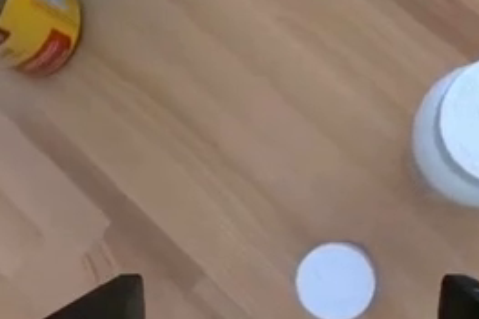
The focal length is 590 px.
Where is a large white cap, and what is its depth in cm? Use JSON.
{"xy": [334, 272], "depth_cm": 28.8}
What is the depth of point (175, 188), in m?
0.390
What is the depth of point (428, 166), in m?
0.262
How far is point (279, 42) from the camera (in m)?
0.380
